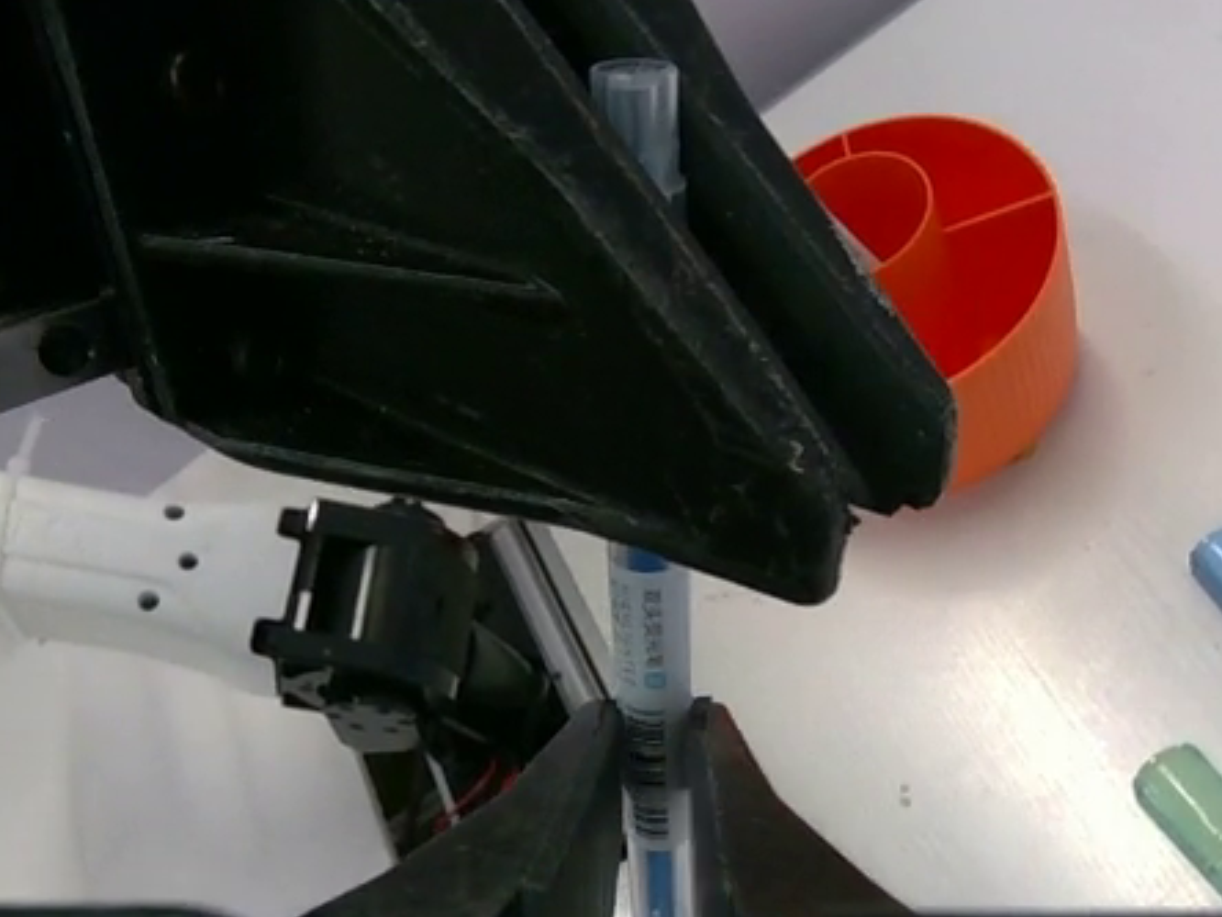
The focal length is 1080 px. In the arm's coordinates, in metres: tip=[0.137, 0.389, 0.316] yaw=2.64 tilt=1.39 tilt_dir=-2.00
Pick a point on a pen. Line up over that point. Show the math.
Pen: at (645, 626)
Spot straight below the gripper: (653, 728)
Error right in the image: about 0.007 m
Error up in the image: about 0.006 m
Image right, in the arm's axes = (cos(yaw), sin(yaw)) = (cos(2.64), sin(2.64)) = (-0.877, 0.481)
Image up, in the arm's axes = (-sin(yaw), cos(yaw)) = (-0.481, -0.877)
Move = error right * image right + error up * image up = 0.007 * (-0.877, 0.481) + 0.006 * (-0.481, -0.877) = (-0.009, -0.002) m
Goal = tip + move = (0.137, 0.389) + (-0.009, -0.002) = (0.128, 0.387) m
Distance to move = sqrt((-0.009)^2 + (-0.002)^2) = 0.009 m
Lined up already (within 0.02 m)? 0.009 < 0.02, so yes
